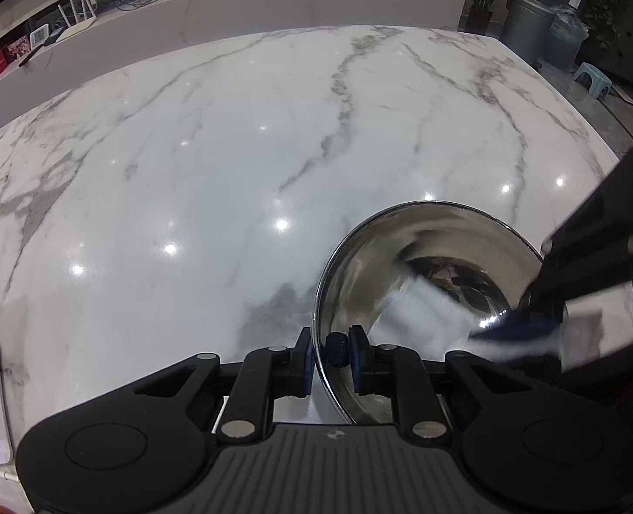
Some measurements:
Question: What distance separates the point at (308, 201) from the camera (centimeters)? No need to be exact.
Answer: 24 cm or so.

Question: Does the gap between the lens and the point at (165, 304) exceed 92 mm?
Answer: yes

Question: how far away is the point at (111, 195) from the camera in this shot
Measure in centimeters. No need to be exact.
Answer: Estimated at 25 cm.

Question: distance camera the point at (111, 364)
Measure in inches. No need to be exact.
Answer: Approximately 7 in.

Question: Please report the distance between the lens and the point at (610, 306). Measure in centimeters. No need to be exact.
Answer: Roughly 20 cm.

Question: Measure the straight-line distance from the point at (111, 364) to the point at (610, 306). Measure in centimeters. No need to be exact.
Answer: approx 40 cm

